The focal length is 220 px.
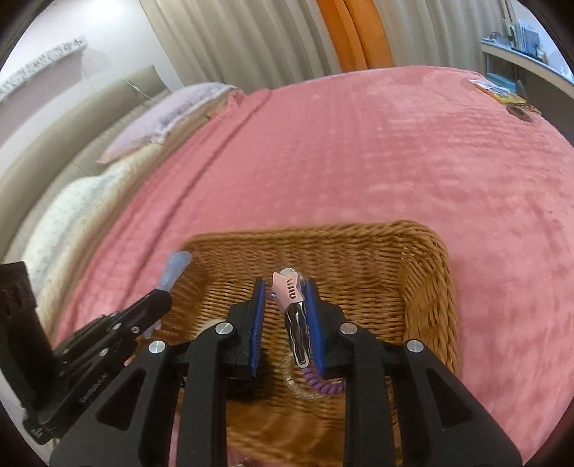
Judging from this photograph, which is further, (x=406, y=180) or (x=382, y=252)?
(x=406, y=180)

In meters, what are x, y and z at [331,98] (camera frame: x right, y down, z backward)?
(0.149, -0.447, -0.622)

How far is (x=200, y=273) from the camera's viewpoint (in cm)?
26.7

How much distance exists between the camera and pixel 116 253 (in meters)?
0.42

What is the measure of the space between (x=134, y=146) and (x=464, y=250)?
3.136 ft

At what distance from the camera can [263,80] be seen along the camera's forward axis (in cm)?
149.5

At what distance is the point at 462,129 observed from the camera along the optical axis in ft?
0.99

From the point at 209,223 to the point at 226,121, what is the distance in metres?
0.63

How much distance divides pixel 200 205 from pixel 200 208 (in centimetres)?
1.5

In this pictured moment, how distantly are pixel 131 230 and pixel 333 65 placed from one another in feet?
5.46

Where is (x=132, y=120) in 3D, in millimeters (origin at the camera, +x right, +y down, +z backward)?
(-948, -700, -985)

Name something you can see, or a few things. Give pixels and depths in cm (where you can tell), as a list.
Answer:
- purple coil hair tie (319, 384)
- basket (430, 287): 13.3 cm
- blue clip (175, 269): 15.5 cm

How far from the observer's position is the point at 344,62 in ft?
4.08

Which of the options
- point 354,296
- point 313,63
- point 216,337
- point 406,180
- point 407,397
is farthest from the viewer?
point 313,63

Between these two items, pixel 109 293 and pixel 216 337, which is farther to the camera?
pixel 109 293

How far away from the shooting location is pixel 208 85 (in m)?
0.95

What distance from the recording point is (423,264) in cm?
14.8

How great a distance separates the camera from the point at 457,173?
0.789 ft
